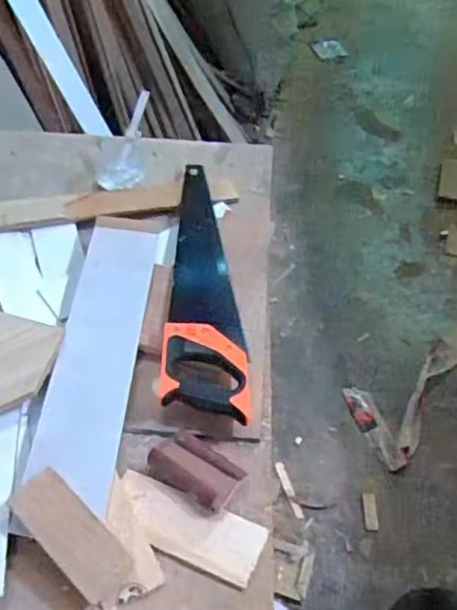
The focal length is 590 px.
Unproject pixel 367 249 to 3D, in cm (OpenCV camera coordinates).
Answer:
(51.5, -20.7, 223.4)

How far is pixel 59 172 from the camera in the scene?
3.452 feet

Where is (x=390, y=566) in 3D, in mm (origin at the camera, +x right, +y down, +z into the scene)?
(386, 625, 1428)

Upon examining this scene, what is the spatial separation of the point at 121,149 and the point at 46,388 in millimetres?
485

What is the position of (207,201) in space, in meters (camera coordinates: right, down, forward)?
(-0.036, -0.179, 1.029)

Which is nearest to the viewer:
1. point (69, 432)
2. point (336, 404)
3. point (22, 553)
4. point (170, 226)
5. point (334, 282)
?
point (22, 553)

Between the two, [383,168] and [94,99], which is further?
[383,168]

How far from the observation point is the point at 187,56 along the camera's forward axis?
2.102 metres

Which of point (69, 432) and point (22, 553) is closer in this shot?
point (22, 553)

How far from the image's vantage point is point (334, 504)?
1.536 m

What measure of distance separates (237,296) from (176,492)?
311mm

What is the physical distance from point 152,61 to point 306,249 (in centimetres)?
93.0

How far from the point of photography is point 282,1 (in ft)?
7.576

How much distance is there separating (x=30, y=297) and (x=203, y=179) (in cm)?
39.6

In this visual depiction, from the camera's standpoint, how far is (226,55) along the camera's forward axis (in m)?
2.548

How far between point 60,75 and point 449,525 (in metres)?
1.414

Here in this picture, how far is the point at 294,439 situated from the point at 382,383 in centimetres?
36.5

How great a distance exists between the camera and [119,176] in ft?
3.373

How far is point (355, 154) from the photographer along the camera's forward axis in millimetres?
2578

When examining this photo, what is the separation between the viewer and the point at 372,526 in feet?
4.946

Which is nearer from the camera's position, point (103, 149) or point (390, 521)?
point (103, 149)

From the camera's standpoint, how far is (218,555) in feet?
2.148

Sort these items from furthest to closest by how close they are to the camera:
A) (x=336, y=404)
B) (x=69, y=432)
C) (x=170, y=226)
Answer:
(x=336, y=404), (x=170, y=226), (x=69, y=432)
